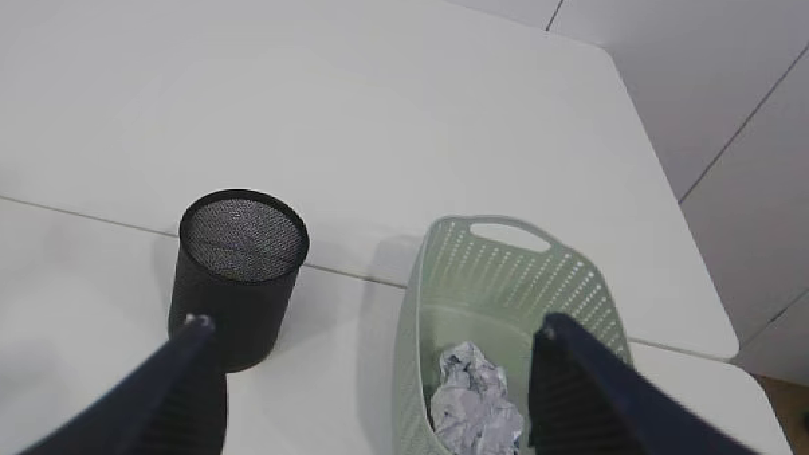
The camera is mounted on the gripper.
For the TCP to aim directly at the basket at (415, 436), the required in-plane correction is 1in to the right and 8in down.
The axial distance from the jaws to the basket at (415, 436) is 8in.
Counting only the direction the gripper points, the waste paper at (478, 406) is ahead of the jaw tips by 10in.
The up/down offset of the waste paper at (478, 406) from the tool axis, in the gripper's own frame, is 10in down.
